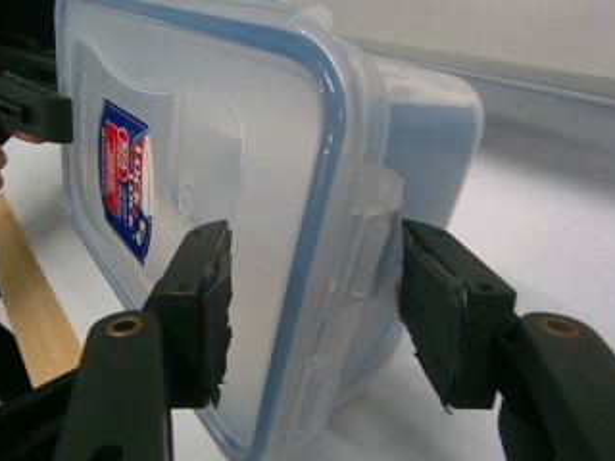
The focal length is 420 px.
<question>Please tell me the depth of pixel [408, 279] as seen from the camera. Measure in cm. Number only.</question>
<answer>9.7</answer>
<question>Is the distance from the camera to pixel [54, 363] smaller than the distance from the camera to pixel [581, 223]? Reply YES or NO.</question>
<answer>NO</answer>
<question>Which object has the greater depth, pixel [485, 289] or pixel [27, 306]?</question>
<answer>pixel [27, 306]</answer>
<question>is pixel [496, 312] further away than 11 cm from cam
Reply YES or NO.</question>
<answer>NO</answer>
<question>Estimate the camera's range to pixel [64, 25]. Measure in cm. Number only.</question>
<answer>21.0</answer>
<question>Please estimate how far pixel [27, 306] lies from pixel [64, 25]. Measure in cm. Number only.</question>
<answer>21.1</answer>
